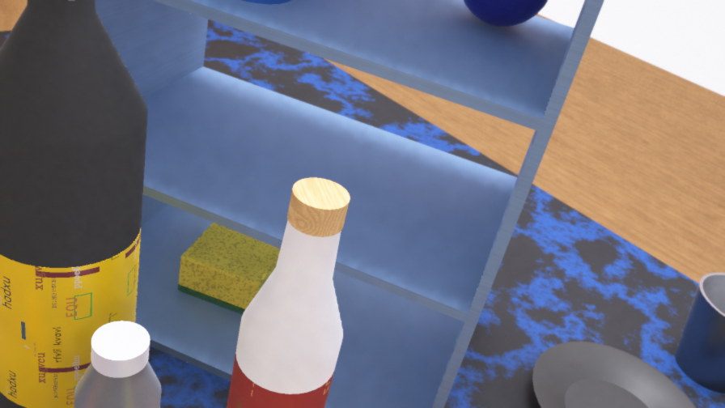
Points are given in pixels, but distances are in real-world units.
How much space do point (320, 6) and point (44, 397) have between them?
0.300 meters

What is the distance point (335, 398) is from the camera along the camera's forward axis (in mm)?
548

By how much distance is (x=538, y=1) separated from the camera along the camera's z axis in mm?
479

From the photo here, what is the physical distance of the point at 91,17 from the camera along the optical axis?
35.5cm

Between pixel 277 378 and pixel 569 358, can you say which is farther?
pixel 569 358

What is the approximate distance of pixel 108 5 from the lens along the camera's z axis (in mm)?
511

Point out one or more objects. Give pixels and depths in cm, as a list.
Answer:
- bottle (294, 309): 38.2 cm

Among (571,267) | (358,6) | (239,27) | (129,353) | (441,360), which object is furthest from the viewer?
(571,267)

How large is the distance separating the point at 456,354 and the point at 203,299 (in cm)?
24.5

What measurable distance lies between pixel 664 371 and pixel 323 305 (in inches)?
17.09

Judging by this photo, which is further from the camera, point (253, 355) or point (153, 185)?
point (153, 185)

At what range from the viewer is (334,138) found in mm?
613

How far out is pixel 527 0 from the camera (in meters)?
0.474

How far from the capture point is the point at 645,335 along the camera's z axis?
716 millimetres

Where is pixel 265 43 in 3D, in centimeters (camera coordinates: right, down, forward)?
(-16.0, -26.6, 117.6)

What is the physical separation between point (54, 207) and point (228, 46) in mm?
804

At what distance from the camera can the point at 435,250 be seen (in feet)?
1.642

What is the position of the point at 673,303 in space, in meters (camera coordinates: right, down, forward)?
(0.340, 0.109, 0.776)
